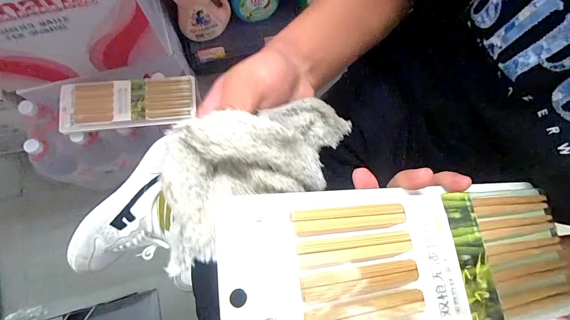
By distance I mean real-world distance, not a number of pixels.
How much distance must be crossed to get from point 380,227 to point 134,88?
2.115 ft

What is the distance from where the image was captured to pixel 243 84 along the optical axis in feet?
0.727

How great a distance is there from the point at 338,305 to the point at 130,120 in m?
0.623

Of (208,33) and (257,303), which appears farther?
(208,33)

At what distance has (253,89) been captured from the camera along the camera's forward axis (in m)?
0.223

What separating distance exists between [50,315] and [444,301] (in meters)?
1.079

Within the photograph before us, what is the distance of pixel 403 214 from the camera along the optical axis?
0.207 meters

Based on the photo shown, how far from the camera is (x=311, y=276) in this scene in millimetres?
176

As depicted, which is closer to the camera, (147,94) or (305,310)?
(305,310)

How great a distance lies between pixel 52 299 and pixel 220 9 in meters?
0.948

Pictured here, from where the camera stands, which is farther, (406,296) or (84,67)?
(84,67)

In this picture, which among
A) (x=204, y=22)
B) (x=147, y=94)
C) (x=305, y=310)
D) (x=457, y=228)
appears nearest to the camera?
(x=305, y=310)

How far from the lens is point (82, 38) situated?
24.59 inches

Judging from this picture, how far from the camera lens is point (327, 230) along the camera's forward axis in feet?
0.615

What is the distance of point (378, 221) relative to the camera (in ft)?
0.655

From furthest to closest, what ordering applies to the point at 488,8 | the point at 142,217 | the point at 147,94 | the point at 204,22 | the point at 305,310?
the point at 204,22, the point at 147,94, the point at 142,217, the point at 488,8, the point at 305,310

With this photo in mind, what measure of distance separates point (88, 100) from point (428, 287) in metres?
0.723

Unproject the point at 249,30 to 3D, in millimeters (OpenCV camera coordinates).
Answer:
(-105, -388, 948)

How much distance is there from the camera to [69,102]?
26.96 inches

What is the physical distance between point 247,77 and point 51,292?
104.0 cm

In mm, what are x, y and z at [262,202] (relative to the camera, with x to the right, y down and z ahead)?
(-13, 25, 189)

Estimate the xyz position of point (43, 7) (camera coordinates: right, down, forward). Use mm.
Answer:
(-406, -258, 534)

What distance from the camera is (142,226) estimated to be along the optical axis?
0.436 meters
